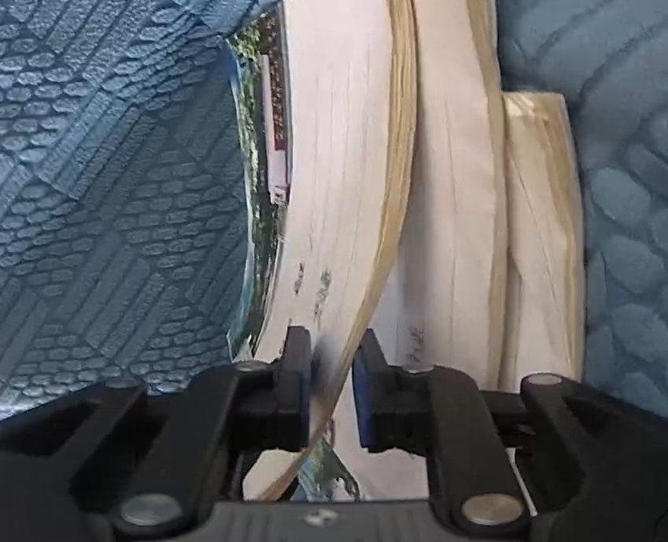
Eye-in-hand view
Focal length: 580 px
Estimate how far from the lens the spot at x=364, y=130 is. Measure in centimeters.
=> 13.8
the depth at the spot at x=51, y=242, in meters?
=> 0.301
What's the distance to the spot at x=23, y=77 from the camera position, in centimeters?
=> 24.9
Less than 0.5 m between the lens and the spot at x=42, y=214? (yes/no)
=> Yes
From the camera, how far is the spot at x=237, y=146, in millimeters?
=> 306
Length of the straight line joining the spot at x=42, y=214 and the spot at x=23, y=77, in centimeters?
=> 7.7
